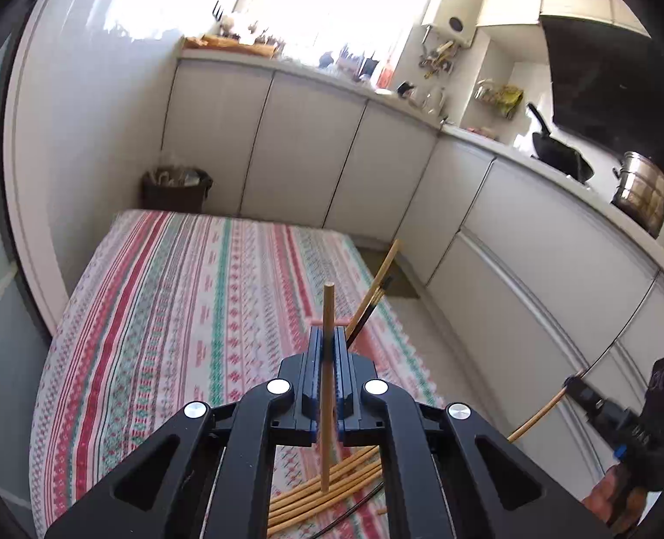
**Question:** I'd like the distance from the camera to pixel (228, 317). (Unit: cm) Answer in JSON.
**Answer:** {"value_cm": 38.1}

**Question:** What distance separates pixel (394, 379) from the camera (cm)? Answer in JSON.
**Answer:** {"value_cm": 38.1}

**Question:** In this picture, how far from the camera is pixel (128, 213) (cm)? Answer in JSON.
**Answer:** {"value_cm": 48.0}

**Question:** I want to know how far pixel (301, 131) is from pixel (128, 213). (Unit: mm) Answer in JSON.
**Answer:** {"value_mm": 738}

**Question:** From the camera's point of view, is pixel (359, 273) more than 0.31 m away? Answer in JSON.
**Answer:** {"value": true}

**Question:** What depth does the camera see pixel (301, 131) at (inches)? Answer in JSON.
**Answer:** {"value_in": 38.2}

